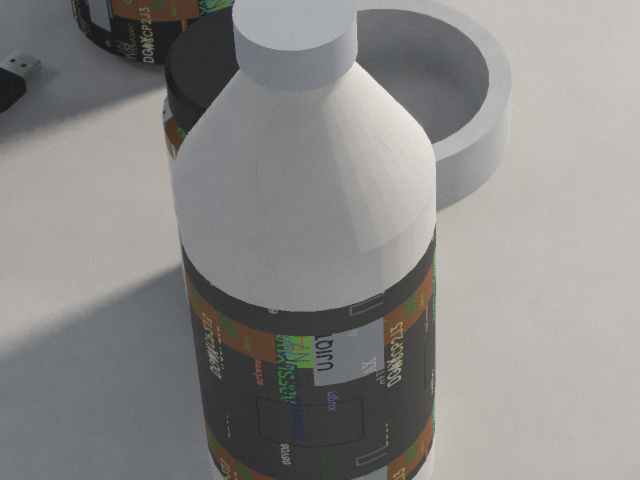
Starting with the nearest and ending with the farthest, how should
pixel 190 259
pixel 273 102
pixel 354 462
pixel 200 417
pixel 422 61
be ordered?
pixel 273 102, pixel 190 259, pixel 354 462, pixel 200 417, pixel 422 61

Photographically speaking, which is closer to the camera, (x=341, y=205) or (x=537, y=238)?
(x=341, y=205)

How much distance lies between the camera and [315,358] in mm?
509

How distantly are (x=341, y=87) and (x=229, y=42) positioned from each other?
0.340ft

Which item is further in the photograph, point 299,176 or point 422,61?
point 422,61

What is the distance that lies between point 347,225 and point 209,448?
4.82 inches

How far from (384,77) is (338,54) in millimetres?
251

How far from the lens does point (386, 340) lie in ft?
1.684

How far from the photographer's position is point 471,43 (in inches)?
27.16

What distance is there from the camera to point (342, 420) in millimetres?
529

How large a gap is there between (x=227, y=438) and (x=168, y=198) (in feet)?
0.472

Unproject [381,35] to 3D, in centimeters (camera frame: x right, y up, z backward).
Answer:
(2.3, 7.5, -71.2)

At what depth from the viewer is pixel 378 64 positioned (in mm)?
718

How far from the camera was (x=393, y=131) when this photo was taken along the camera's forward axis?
0.490m

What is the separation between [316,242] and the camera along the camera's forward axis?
1.578 ft

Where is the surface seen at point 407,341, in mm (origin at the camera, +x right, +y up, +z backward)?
(24, -27, -522)

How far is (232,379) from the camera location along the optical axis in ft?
1.729
